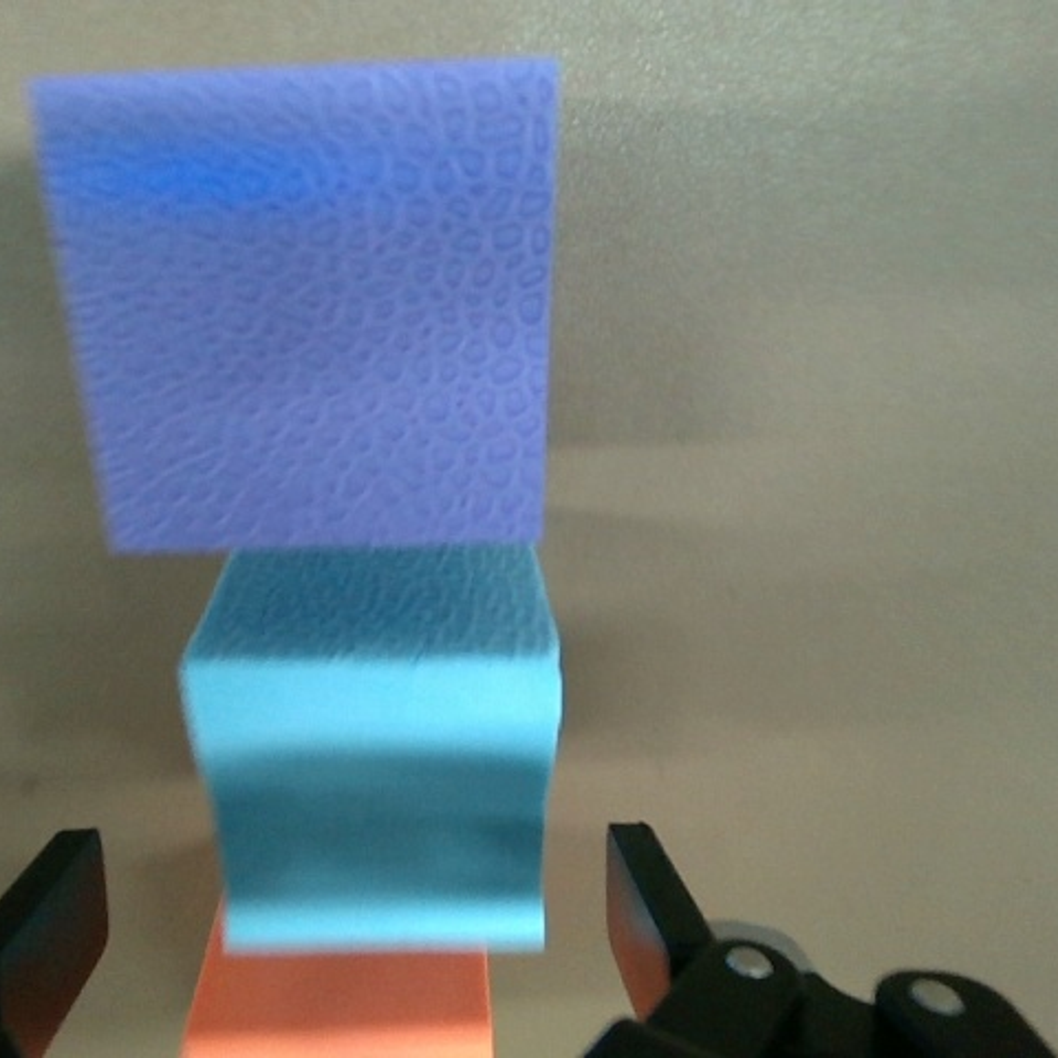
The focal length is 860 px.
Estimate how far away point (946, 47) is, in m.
0.147
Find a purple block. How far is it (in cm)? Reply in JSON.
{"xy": [300, 309], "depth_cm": 10.9}
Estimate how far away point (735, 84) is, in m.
0.150
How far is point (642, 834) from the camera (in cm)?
14.2
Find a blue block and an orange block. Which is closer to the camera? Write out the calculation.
Blue block: pixel (375, 752), depth ≈ 13.5 cm
Orange block: pixel (353, 1003), depth ≈ 17.7 cm
Comparison: 13.5 < 17.7
Closer to the camera: blue block
